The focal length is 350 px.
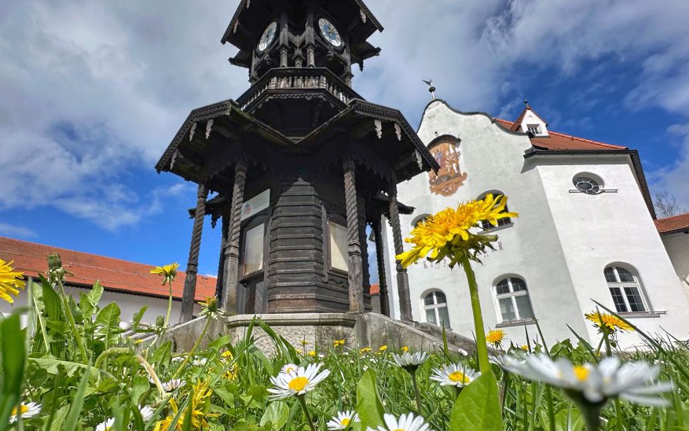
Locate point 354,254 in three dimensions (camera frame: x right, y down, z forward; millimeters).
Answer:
(165, 730, 6484)

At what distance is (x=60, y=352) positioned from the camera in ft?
4.22

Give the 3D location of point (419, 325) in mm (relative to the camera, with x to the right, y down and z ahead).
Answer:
(1368, 2053, 6537)

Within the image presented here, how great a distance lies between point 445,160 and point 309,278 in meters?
11.4

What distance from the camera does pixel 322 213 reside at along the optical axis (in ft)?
25.1

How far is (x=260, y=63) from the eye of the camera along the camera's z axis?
33.0 feet

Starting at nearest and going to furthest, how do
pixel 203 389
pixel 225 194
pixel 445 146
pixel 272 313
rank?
pixel 203 389 → pixel 272 313 → pixel 225 194 → pixel 445 146

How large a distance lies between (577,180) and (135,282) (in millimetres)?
19260

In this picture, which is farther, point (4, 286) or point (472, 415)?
point (4, 286)

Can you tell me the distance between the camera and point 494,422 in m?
0.55

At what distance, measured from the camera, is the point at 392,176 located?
8.36 meters

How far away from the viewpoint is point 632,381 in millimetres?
303

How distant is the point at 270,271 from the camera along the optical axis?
23.3 feet

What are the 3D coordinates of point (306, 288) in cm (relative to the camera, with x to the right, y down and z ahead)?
(-78, 147, 690)

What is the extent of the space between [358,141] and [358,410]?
7.19 meters

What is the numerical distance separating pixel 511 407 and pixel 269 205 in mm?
6859

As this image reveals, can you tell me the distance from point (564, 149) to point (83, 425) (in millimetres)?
16708

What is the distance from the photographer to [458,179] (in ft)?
51.1

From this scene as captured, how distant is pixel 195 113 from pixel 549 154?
1282 centimetres

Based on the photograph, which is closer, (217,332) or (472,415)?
(472,415)

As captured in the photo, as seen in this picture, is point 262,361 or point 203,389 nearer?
point 203,389

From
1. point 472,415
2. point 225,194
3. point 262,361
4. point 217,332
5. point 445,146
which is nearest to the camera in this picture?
point 472,415

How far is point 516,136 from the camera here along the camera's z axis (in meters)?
14.8
